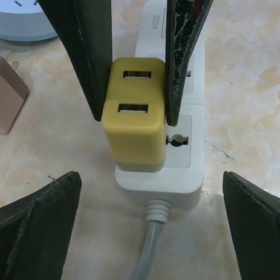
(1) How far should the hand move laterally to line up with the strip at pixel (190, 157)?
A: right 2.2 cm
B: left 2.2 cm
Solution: A: right 2.2 cm
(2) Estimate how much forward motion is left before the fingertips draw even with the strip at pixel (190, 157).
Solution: 0.6 cm.
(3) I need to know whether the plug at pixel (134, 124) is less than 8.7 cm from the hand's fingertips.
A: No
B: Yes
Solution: B: Yes
